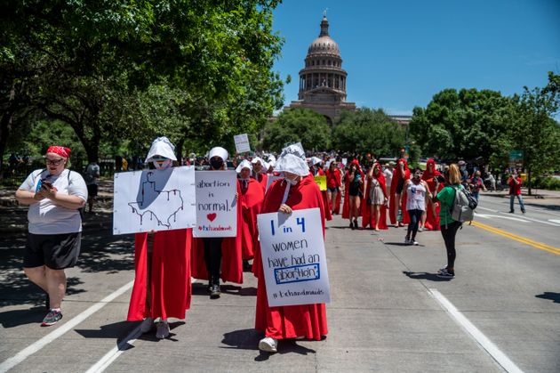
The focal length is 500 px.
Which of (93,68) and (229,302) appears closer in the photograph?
(229,302)

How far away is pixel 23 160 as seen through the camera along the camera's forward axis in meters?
38.3

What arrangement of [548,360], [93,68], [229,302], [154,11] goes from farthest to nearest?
[93,68]
[154,11]
[229,302]
[548,360]

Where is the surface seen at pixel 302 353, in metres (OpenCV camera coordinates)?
(0.21, 1.58, 4.70)

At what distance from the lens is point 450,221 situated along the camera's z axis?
8.04m

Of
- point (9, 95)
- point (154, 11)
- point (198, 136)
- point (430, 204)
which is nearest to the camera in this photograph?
point (154, 11)

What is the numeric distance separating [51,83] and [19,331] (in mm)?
11744

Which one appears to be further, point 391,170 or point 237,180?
point 391,170

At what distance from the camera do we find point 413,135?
74625 mm

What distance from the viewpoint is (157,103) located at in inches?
814

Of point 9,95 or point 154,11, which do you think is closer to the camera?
point 154,11

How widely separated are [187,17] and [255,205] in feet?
12.2

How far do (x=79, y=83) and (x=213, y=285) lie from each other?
12.2 meters

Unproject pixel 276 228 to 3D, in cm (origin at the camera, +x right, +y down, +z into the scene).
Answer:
(-4, 41, 487)

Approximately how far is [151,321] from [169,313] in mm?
323

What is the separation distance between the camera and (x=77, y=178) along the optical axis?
556 centimetres

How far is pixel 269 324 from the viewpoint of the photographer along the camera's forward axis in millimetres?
4762

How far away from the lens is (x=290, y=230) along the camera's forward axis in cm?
486

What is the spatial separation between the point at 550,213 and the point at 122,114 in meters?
18.4

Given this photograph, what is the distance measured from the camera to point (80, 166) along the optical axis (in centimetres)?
2692

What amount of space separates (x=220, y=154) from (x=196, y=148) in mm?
47999

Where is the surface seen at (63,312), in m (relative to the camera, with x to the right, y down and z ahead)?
(-2.59, 1.50, 5.93)

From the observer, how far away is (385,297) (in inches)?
265
